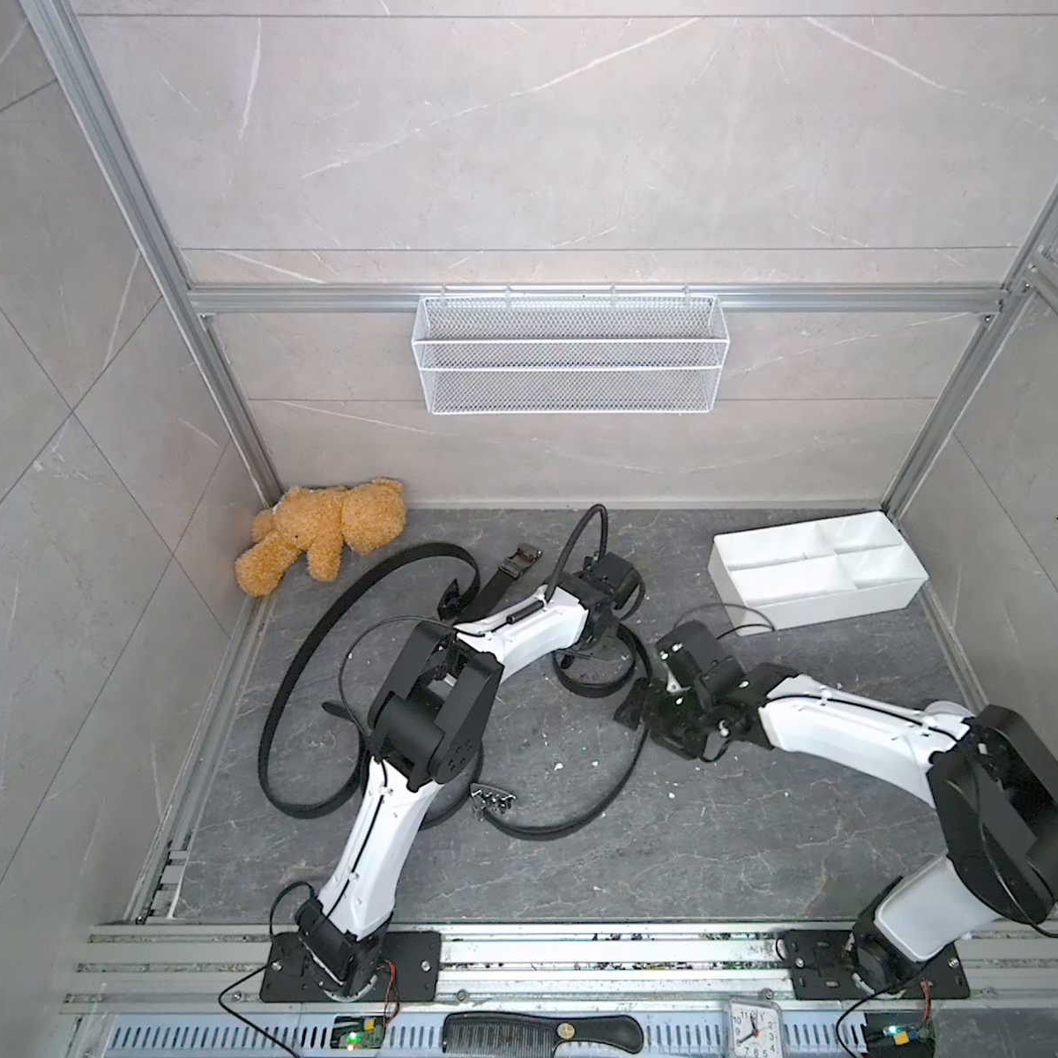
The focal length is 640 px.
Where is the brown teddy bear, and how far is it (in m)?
(362, 517), 1.081 m
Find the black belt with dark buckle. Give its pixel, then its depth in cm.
(467, 601), 107.3 cm
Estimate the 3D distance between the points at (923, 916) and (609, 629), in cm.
48.9
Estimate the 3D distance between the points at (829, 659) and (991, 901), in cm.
56.8
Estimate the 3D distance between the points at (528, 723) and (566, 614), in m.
0.312
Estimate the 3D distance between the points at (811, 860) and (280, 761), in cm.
73.7
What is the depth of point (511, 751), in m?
0.927
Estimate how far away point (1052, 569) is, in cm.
91.5
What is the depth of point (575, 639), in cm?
74.1
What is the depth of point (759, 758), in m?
0.920
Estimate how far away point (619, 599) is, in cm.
84.0
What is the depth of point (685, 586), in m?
1.118
